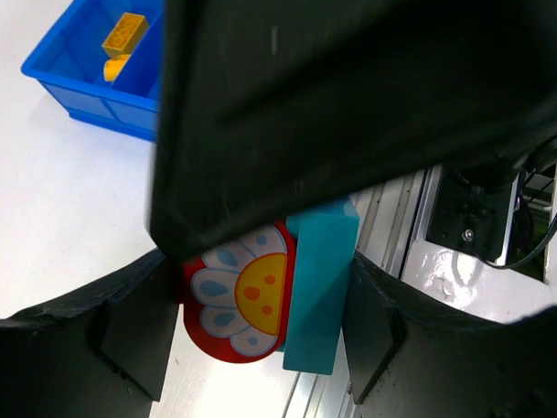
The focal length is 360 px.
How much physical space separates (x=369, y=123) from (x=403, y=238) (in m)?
0.34

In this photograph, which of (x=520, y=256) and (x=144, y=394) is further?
(x=520, y=256)

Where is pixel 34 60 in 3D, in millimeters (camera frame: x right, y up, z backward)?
(-262, 159, -379)

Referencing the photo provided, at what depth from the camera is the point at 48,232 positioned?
393mm

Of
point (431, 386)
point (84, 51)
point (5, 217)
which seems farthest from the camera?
point (84, 51)

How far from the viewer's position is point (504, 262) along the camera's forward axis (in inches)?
13.75

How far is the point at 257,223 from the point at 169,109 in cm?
2.8

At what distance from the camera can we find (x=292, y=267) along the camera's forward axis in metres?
0.12

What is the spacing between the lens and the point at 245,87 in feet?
0.21

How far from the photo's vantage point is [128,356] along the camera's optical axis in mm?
91

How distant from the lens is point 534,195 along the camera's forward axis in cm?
38.6

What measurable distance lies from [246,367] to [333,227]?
25.8cm

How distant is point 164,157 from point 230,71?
22mm

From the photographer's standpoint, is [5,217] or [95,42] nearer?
[5,217]

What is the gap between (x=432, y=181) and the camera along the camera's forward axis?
15.40 inches

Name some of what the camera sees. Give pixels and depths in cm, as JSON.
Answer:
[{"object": "cyan brick", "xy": [320, 290], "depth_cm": 12.4}, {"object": "blue tray", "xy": [83, 91], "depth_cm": 36.1}]

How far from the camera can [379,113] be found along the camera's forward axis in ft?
0.20

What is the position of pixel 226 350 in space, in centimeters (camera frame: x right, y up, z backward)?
(-1.9, -5.3, -13.2)
